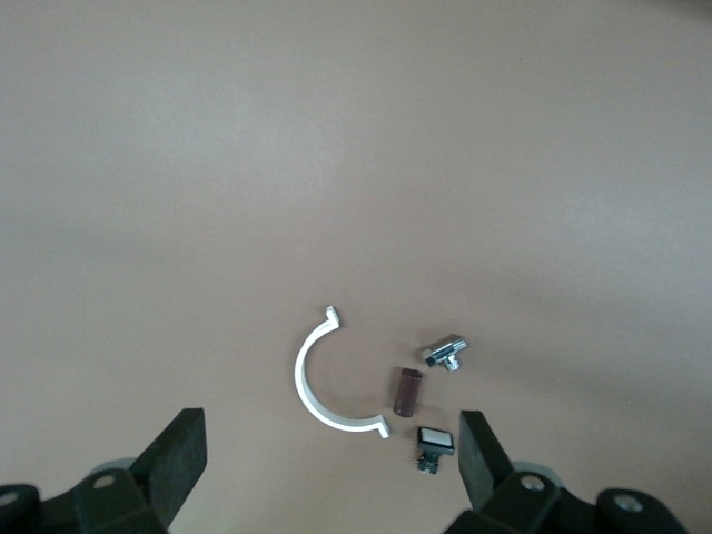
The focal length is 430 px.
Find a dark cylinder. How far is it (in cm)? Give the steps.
Position in the image: (412, 377)
Edges: (402, 416), (413, 370)
Span in the image = √((413 - 402)² + (416 - 370)²) = 47 px
Real span ≈ 6.6 cm
Depth = focal length × real span / span in the image = 430 × 6.6 / 47 = 60.4 cm
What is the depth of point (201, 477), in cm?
65.5
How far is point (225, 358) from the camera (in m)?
0.62
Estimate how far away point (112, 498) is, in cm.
9.9
